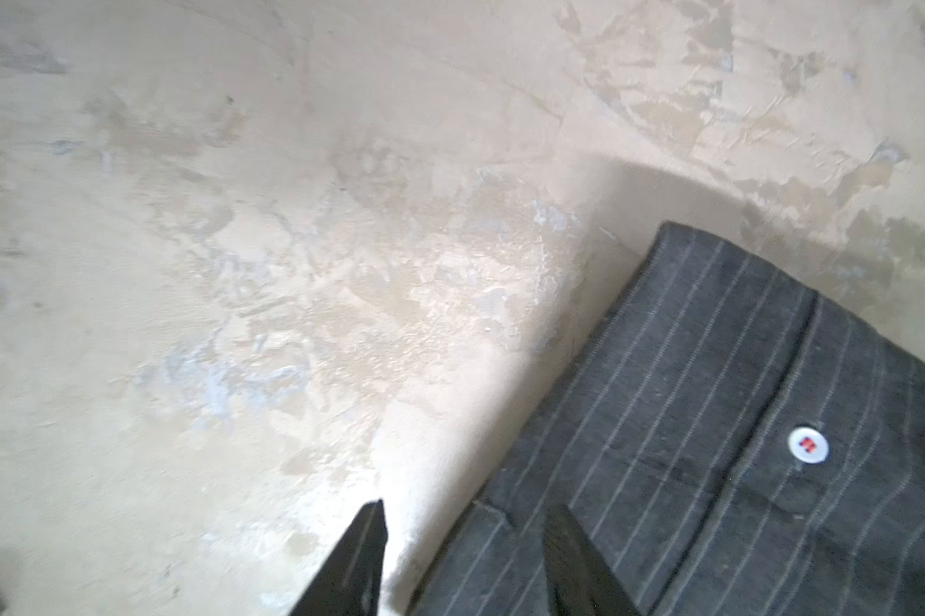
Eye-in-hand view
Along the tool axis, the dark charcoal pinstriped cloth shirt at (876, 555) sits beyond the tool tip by 3.7 cm.
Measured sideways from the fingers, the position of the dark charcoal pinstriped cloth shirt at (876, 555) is 17.0 cm to the right.
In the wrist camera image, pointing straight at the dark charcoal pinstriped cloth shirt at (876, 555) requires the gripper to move down.
